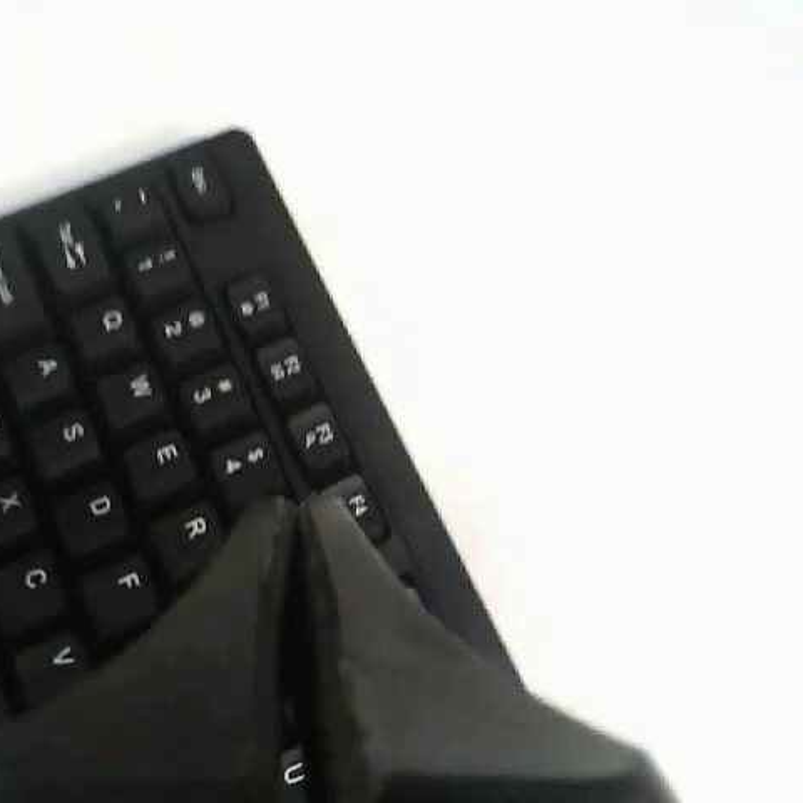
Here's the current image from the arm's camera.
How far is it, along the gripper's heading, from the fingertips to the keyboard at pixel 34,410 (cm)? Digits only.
8.6
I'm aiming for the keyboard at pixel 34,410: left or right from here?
left
